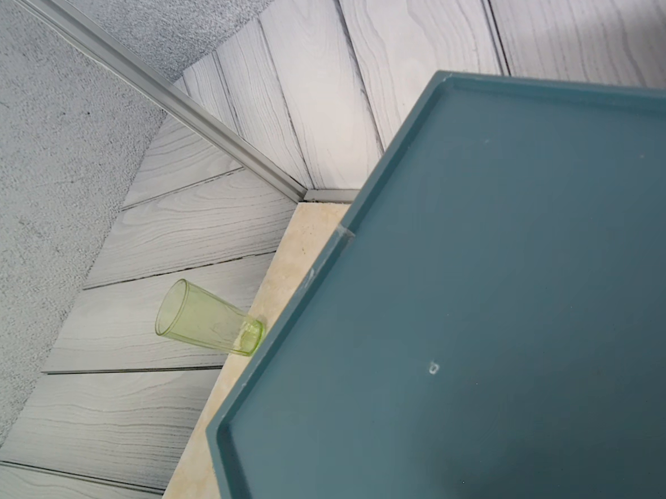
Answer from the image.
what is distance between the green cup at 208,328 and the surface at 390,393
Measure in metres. Roughly 0.52 metres in a straight line.
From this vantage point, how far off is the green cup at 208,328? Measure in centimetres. I'd say 60 centimetres.
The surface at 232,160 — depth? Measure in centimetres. About 73 centimetres from the camera.
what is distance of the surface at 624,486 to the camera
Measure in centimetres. 6 centimetres from the camera.
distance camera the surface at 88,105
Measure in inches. It's about 26 inches away.
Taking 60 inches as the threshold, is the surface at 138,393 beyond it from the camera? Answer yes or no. no
